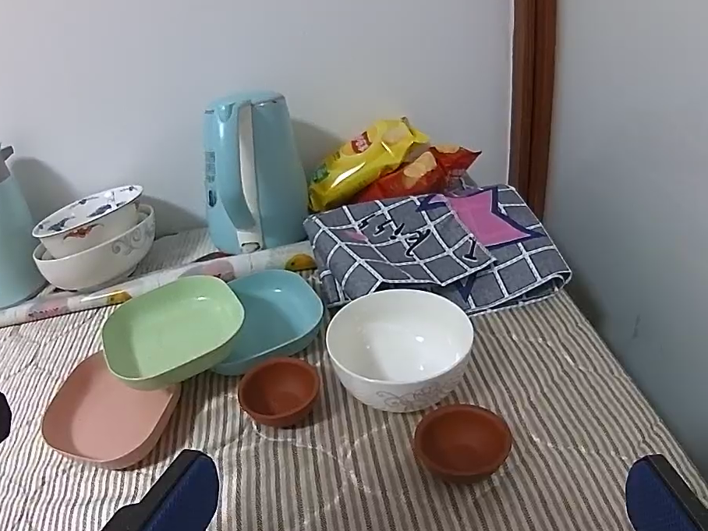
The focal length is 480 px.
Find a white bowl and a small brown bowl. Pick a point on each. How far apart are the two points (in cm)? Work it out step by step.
White bowl: pixel (398, 347), depth ≈ 43.9 cm
Small brown bowl: pixel (462, 442), depth ≈ 36.9 cm
Difference across the image ≈ 8.9 cm
Depth difference = 43.9 − 36.9 = 7.0 cm
Total distance = √(difference across the image² + depth difference²) = √(8.9² + 7.0²) = 11.3 cm
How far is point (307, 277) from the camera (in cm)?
57.5
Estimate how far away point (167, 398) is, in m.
0.387
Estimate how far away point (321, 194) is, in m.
0.632
